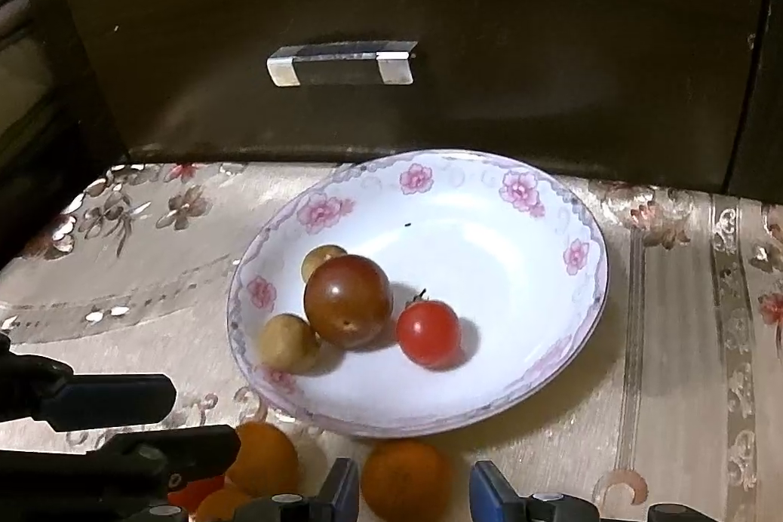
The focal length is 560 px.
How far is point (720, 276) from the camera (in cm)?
26.5
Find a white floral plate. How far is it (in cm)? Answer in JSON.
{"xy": [484, 233], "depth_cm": 29.9}
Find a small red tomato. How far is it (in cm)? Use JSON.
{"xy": [430, 328], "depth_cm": 23.9}
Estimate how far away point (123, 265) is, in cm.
34.6
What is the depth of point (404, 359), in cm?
25.9
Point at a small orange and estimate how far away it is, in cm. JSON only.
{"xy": [404, 478], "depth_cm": 20.0}
